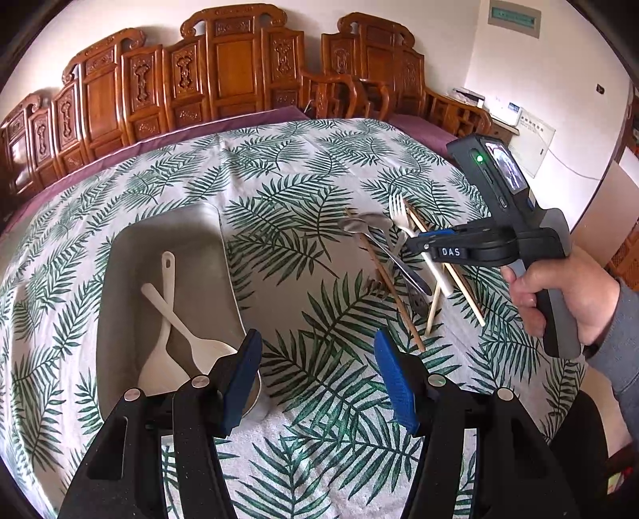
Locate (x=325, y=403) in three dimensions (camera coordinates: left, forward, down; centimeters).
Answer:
(-0.5, 16.8, 9.9)

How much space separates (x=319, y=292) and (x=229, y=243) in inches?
4.69

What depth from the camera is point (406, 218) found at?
30.4cm

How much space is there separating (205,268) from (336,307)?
138 mm

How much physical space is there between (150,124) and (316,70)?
88.5 cm

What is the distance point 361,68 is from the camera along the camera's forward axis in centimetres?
99.9

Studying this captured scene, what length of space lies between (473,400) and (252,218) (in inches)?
11.48

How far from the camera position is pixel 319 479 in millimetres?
128

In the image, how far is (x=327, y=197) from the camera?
33.3 centimetres

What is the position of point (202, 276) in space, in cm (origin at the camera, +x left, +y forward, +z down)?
(11.8, 22.9, 0.5)

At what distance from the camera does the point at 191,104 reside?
84.1 cm

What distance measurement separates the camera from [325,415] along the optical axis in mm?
161

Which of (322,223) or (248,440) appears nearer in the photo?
(248,440)

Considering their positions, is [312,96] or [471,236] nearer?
[471,236]

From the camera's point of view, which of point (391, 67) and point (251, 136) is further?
point (391, 67)

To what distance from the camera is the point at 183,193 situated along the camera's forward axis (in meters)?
0.327

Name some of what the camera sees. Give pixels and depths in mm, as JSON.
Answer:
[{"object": "beige tray", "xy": [120, 256], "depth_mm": 189}]

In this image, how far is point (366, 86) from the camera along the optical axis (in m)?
0.708
